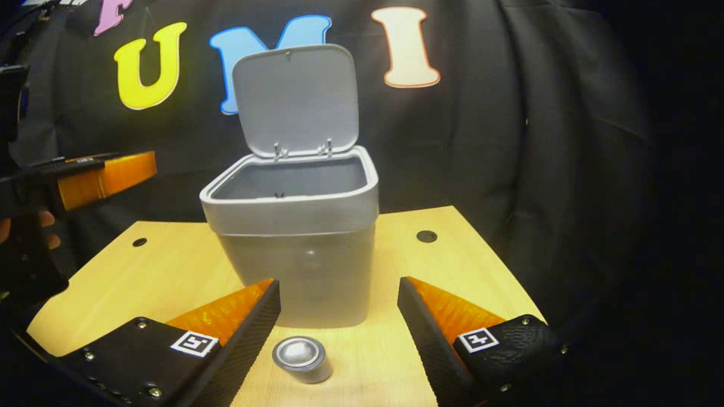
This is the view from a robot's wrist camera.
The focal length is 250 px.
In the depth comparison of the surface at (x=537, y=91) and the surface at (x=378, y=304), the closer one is the surface at (x=378, y=304).
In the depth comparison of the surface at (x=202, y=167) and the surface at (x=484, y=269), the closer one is the surface at (x=484, y=269).
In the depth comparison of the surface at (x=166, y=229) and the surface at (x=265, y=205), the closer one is the surface at (x=265, y=205).
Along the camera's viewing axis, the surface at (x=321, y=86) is 334 mm out.
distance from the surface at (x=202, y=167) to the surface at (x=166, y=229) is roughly 264 mm
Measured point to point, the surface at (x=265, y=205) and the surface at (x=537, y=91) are 815 mm apart.
